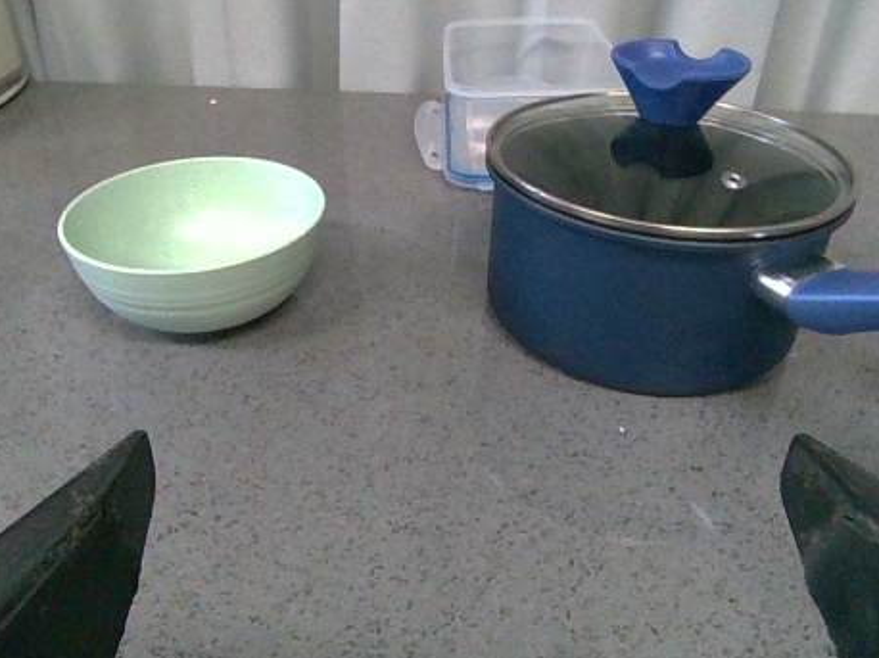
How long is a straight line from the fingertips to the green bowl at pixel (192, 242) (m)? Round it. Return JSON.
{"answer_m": 0.37}
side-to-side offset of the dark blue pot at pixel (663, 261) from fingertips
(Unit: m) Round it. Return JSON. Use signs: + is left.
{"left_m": -0.10}
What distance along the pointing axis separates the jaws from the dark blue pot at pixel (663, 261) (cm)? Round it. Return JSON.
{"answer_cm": 19}
